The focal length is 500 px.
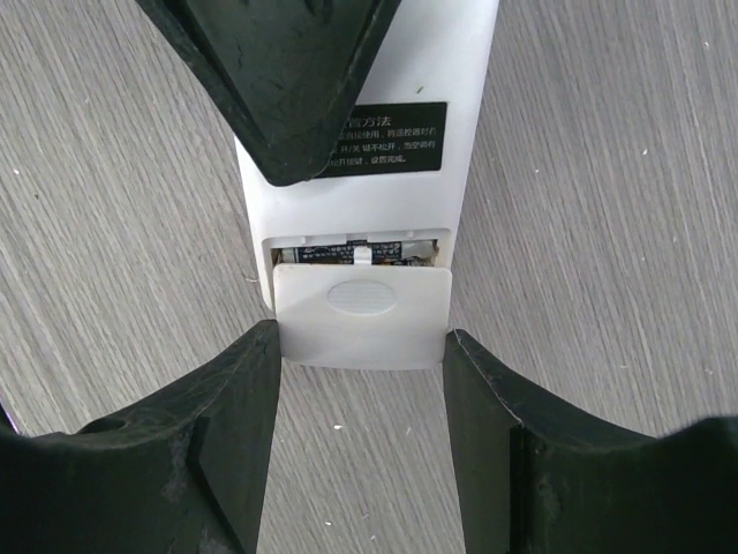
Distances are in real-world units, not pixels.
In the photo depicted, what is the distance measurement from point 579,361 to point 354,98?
194mm

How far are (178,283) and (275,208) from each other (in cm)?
10.5

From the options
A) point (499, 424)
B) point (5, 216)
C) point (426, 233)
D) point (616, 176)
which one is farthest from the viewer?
point (616, 176)

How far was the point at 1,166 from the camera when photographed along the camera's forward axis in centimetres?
19.6

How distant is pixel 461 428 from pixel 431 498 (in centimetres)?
15.2

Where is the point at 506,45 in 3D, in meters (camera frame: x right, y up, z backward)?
(0.059, 0.099, -0.212)

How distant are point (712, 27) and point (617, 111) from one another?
57 millimetres

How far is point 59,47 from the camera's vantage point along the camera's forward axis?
0.191 m

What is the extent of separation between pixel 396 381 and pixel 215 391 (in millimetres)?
147

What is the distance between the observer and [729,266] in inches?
9.55

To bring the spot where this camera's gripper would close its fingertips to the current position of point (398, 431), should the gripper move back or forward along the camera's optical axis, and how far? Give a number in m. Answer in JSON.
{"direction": "forward", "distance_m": 0.085}

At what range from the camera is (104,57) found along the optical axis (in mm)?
194

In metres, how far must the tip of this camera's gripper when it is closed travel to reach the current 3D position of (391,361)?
0.015

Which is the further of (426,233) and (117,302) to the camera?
(117,302)

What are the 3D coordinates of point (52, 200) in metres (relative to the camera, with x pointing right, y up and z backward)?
(-0.127, 0.031, -0.200)

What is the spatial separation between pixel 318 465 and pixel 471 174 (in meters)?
0.150

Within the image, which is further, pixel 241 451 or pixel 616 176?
pixel 616 176

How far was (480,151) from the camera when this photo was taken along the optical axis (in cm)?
21.8

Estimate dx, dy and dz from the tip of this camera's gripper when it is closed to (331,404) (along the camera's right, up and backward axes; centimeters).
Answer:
(-1.5, -4.1, -7.9)

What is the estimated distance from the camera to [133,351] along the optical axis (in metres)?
0.213

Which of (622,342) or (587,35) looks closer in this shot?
(587,35)

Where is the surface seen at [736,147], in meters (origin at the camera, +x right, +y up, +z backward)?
(0.174, 0.061, -0.233)

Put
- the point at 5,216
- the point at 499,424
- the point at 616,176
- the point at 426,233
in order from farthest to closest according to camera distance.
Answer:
the point at 616,176
the point at 5,216
the point at 426,233
the point at 499,424

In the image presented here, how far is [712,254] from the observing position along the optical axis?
24.0cm

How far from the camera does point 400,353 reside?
155 mm

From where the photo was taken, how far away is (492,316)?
0.231m

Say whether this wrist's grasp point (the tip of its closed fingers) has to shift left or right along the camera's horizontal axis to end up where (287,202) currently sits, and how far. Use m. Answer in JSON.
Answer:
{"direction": "left", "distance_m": 0.018}
